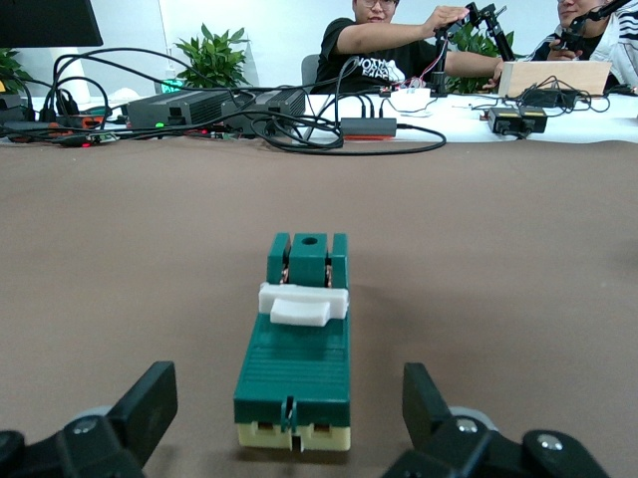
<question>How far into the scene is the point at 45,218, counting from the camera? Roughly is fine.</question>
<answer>363 mm</answer>
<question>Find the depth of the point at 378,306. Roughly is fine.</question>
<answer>235 mm</answer>
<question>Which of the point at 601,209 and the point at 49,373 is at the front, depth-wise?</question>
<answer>The point at 49,373</answer>
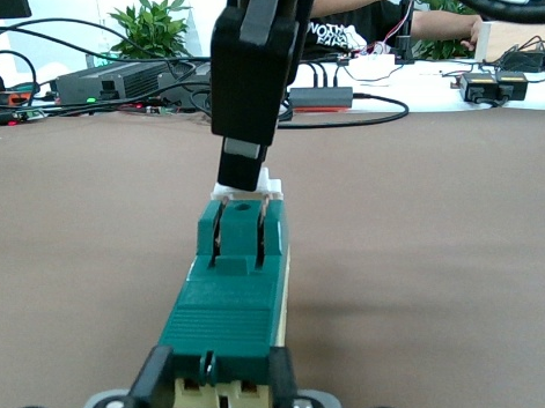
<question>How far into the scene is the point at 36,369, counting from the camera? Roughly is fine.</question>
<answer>191 mm</answer>
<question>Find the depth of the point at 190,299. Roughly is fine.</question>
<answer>185 mm</answer>
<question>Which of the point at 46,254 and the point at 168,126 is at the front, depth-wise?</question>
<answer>The point at 46,254</answer>
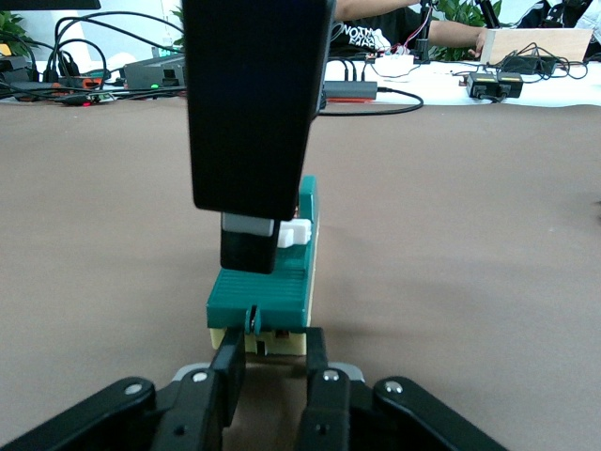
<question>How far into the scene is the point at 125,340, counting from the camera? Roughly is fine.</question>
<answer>177 mm</answer>
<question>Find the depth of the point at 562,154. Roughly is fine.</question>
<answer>391 mm</answer>
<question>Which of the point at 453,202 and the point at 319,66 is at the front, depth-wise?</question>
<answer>The point at 319,66</answer>
